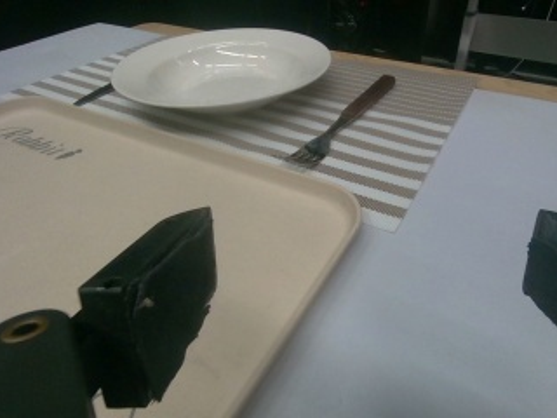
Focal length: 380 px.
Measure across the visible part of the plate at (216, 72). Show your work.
Actual size ≈ 20.4 cm
Opposite edges: (111, 76), (327, 66)
Size in the image = √((327 - 111)² + (76 - 66)²) = 216 px
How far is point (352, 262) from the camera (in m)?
0.222
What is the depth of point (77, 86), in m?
0.423
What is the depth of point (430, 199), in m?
0.264
